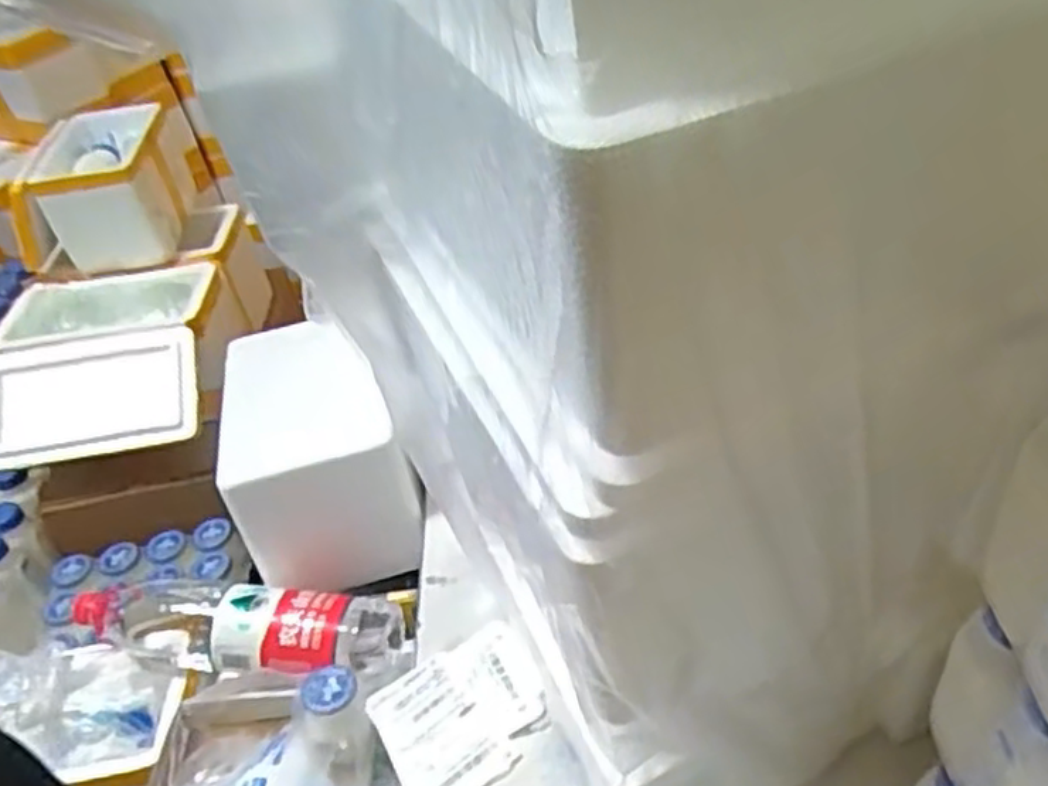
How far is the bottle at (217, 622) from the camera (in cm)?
90.7
